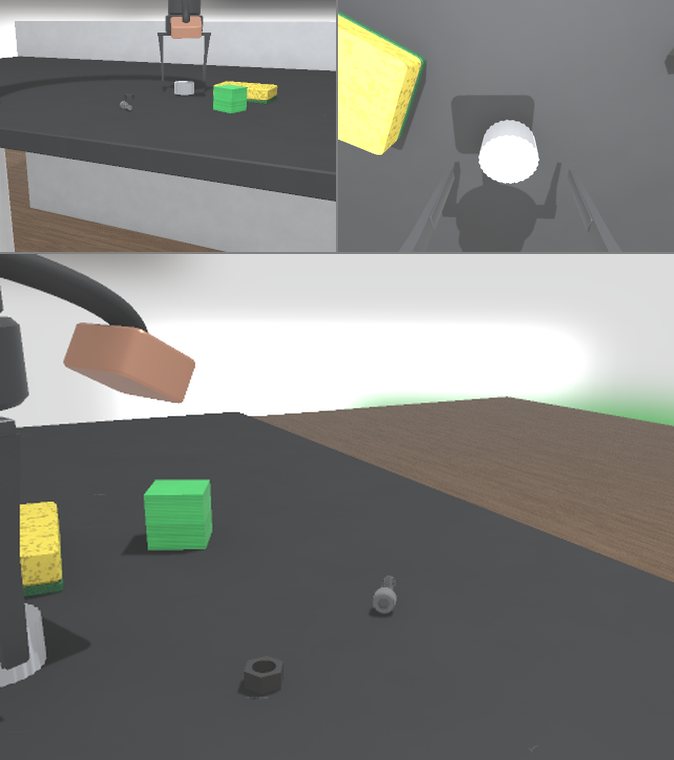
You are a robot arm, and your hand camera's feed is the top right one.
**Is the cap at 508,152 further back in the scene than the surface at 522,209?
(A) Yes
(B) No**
B

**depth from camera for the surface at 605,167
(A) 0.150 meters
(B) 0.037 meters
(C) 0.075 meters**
A

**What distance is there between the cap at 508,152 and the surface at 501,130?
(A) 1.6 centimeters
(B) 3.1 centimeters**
A

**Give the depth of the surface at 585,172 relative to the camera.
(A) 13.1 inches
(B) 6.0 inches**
B

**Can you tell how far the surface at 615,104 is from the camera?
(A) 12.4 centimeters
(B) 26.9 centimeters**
A

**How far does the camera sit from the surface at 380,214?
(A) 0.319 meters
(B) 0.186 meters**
B

